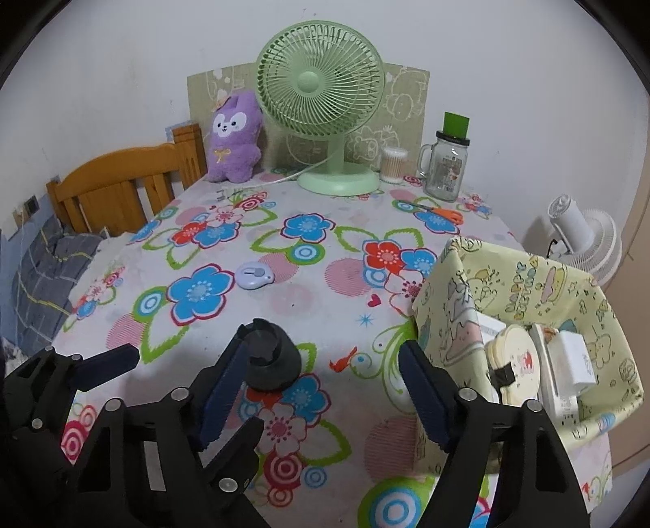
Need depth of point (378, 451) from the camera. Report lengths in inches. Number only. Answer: 5.7
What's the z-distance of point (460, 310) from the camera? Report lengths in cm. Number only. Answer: 12.4
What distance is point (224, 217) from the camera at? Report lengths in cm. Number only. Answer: 38.7
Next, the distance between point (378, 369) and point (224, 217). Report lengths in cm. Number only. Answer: 33.4
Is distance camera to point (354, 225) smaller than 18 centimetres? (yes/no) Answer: No
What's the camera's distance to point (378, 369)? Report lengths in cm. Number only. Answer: 19.7
